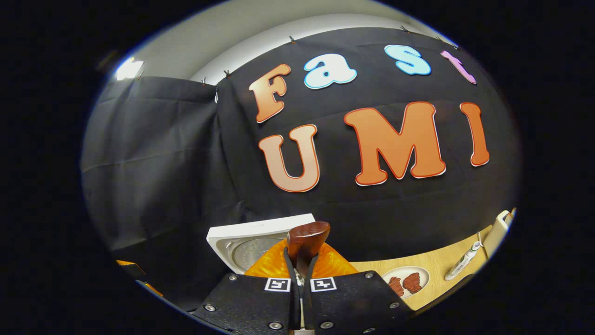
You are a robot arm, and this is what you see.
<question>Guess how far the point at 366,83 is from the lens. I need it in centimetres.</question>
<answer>44.4 centimetres, roughly.</answer>
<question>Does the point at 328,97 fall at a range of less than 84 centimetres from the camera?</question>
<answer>yes</answer>
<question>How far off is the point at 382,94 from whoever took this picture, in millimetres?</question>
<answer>Depth: 425 millimetres.</answer>
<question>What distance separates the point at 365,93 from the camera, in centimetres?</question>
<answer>45.8 centimetres from the camera.</answer>
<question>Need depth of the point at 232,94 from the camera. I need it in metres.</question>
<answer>0.822 metres, roughly.</answer>
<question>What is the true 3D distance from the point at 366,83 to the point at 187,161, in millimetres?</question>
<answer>About 974 millimetres, straight-line.</answer>
